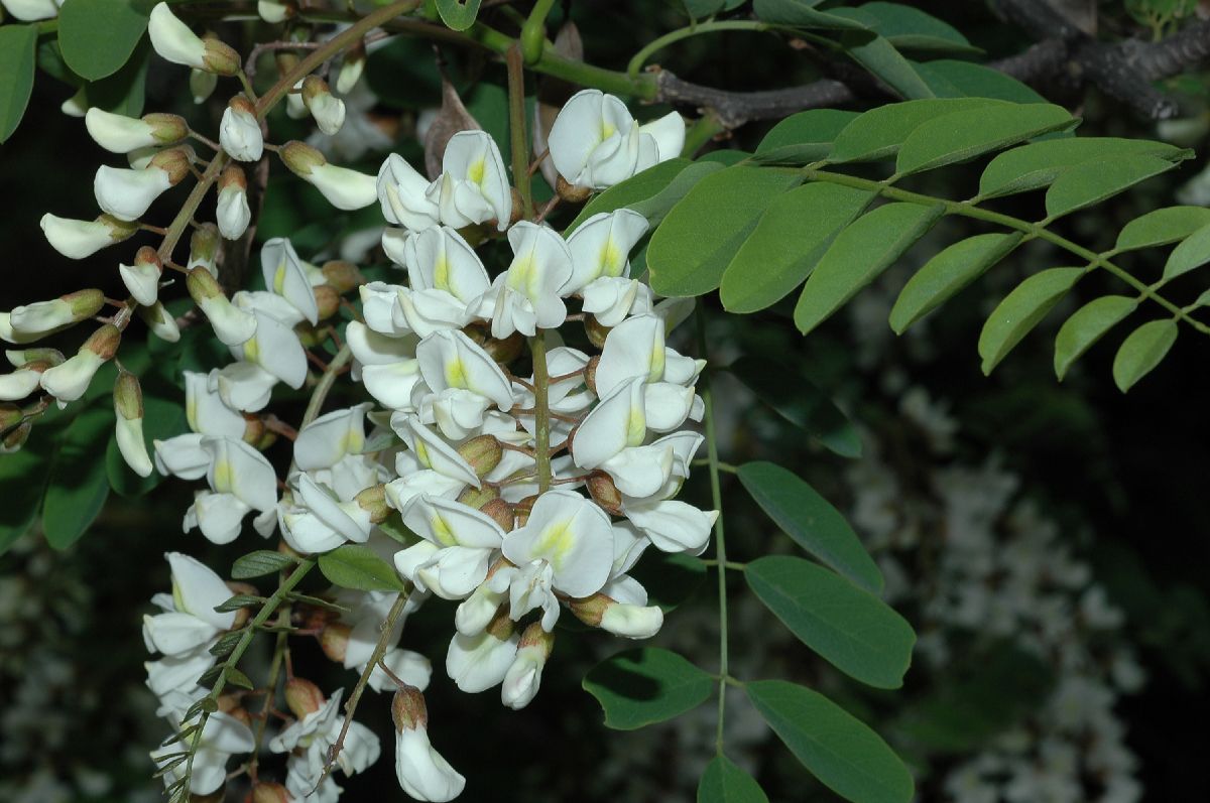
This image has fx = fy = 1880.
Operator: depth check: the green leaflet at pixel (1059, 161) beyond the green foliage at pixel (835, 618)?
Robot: no
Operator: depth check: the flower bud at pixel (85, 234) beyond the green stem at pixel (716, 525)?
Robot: no
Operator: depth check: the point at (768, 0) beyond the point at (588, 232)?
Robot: yes
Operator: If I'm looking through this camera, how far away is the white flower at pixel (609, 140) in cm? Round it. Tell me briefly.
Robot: Around 29 cm.
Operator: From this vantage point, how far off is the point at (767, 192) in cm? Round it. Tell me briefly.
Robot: About 28 cm from the camera.
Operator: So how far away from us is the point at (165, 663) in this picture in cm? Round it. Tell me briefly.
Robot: Its depth is about 30 cm.
